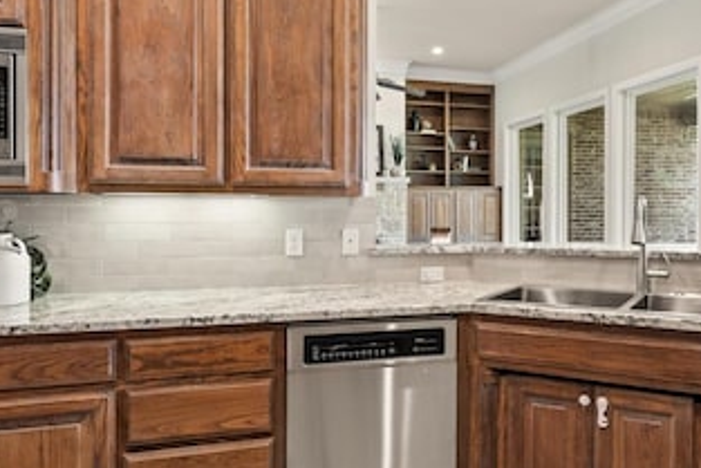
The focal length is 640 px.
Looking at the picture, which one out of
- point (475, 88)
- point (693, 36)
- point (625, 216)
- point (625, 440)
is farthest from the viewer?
point (475, 88)

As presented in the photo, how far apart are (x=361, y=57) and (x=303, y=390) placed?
1.28 meters

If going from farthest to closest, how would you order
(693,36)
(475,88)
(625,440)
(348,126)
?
(475,88), (693,36), (348,126), (625,440)

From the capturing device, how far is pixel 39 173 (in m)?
2.21

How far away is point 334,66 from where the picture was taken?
8.06 ft

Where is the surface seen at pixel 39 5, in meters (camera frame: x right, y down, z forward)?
(-0.96, -0.73, 2.19)

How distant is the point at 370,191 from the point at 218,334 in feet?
2.85

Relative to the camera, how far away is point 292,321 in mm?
2178

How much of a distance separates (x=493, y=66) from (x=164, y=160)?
5.59 metres

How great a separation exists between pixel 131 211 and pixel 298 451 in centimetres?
118

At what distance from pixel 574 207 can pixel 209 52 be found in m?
4.59

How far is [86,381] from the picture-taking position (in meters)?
2.06

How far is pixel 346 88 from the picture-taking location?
97.0 inches

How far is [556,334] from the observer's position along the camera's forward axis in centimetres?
211

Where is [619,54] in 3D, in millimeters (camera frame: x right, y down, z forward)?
(2227, -1482, 4962)

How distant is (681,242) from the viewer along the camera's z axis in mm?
4592

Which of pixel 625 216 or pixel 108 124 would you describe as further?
pixel 625 216

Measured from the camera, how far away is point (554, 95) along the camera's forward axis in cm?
614

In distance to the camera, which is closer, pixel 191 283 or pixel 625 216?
pixel 191 283

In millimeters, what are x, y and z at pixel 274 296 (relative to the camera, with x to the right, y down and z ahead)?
(-274, 239, 2548)

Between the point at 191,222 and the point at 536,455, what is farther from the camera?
the point at 191,222

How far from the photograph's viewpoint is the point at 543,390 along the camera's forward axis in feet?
7.05

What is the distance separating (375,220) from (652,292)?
4.02 feet
